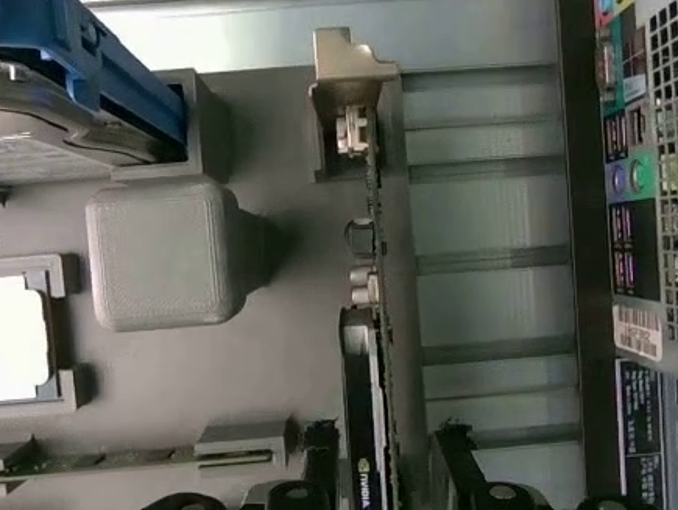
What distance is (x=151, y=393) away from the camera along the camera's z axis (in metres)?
0.264

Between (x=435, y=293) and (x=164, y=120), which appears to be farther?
(x=435, y=293)

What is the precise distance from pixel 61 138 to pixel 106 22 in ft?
0.410

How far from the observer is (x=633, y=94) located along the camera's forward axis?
222 mm

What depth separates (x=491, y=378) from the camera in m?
0.267

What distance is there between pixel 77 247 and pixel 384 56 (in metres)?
0.154

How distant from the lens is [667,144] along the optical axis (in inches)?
7.93

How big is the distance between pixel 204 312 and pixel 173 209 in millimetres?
21

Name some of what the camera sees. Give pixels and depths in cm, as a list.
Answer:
- gpu (370, 400): 18.7 cm
- grey parts tray (261, 370): 26.3 cm
- blue caddy (56, 31): 11.5 cm

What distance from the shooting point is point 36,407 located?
0.826ft

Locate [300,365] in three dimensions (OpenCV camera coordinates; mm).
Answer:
(-17, 48, 263)

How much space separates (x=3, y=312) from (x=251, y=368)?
10.2 cm

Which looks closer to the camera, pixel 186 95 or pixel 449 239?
pixel 186 95

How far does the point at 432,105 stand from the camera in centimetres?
26.5

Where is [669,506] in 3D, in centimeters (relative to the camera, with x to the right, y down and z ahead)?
(13.8, 10.5, 24.9)

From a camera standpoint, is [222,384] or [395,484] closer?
[395,484]

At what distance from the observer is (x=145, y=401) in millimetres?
264

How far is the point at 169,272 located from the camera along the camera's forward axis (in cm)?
12.2
